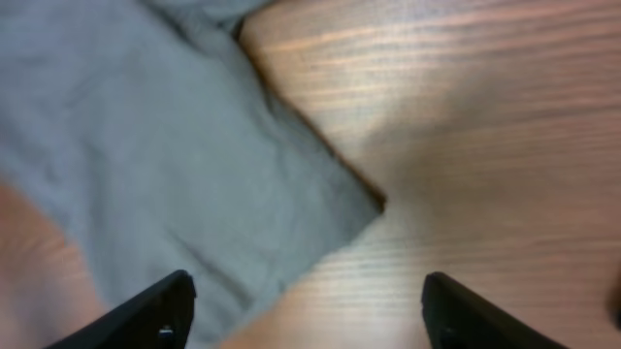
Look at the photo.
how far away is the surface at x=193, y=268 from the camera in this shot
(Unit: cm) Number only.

31.4

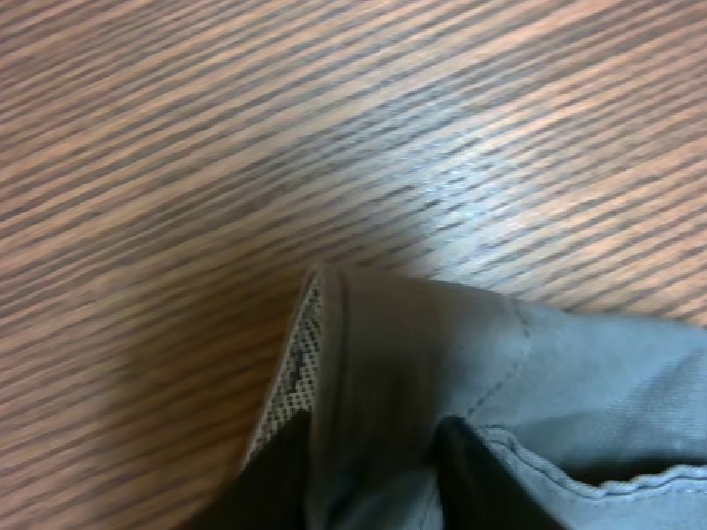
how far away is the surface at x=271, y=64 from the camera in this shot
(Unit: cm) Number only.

11.4

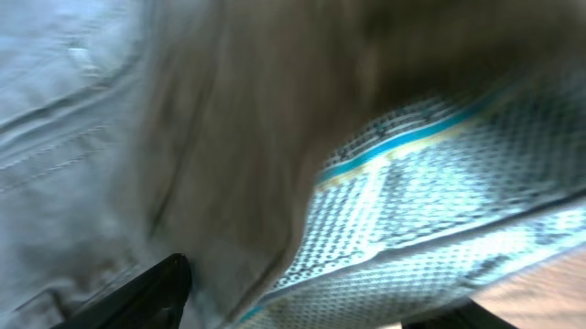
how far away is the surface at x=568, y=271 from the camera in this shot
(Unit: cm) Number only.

24.8

